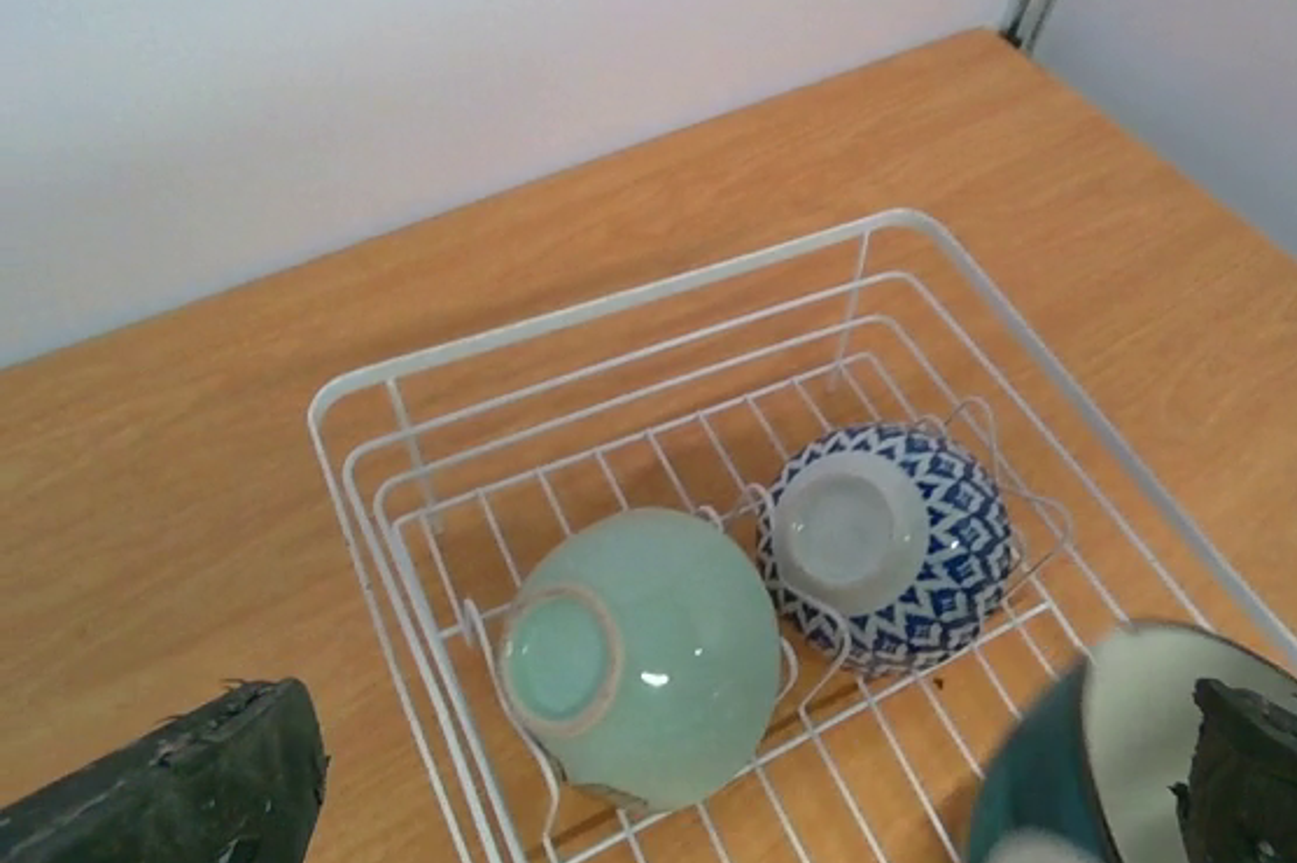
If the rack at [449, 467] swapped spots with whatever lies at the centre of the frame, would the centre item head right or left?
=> Left
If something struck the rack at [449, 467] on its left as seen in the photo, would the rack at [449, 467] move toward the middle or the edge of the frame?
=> The middle
